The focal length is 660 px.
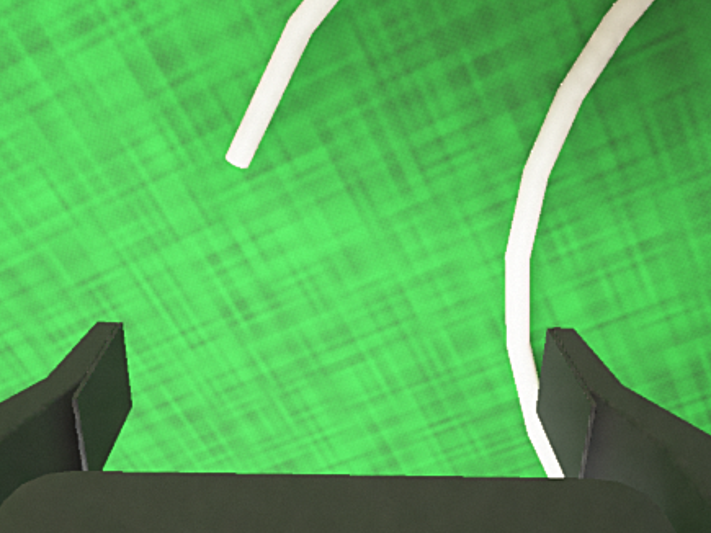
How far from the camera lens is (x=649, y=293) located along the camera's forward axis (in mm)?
166

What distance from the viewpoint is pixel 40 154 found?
0.503 feet

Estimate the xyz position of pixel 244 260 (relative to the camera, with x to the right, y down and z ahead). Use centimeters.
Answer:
(-2.8, -0.1, 16.4)

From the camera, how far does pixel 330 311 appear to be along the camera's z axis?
6.69 inches

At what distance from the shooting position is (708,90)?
0.474ft

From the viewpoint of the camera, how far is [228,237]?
162 mm

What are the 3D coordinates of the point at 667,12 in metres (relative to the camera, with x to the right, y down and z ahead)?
(0.065, -0.053, 0.137)

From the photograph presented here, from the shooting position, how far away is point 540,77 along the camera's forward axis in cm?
14.4

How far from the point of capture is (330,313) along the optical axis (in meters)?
0.170

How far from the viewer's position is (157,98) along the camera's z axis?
5.79 inches

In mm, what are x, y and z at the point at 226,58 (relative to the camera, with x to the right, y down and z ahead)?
(-29, -46, 143)

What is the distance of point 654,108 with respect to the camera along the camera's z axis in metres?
0.146
